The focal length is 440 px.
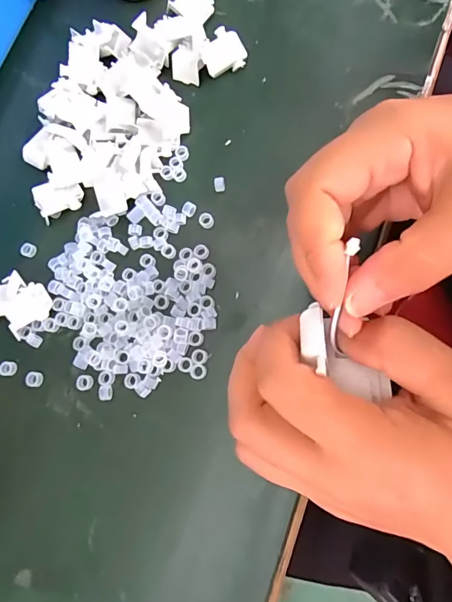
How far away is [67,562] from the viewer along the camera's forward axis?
26.2cm

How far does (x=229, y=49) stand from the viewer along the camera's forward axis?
0.288 meters

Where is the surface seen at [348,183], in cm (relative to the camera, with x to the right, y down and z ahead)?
(4.4, -4.3, 15.4)

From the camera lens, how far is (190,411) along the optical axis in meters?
0.263

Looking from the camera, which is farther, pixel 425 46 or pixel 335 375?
pixel 425 46

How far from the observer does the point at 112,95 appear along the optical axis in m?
0.295

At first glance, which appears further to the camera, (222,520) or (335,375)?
(222,520)

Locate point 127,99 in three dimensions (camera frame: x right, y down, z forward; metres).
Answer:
(-0.069, -0.141, 0.291)

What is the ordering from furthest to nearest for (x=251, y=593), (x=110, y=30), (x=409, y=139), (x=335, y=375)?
(x=110, y=30) > (x=251, y=593) > (x=335, y=375) > (x=409, y=139)

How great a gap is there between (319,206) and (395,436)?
90 millimetres

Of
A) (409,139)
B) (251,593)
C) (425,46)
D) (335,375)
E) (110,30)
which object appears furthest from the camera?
(110,30)

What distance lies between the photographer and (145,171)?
0.271 m

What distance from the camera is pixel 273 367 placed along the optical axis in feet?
0.568

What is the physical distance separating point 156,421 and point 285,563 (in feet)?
0.326

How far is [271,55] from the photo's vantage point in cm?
29.1

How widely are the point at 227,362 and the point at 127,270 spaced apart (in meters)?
0.087

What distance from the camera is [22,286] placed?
0.289 m

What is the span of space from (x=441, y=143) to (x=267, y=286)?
13.7 centimetres

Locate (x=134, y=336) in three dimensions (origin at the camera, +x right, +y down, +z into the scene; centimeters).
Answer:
(-5.5, 2.0, 26.7)

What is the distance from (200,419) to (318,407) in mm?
110

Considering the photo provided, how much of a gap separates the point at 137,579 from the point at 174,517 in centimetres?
3.6

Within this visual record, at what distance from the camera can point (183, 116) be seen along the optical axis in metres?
0.286

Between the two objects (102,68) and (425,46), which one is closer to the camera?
(425,46)
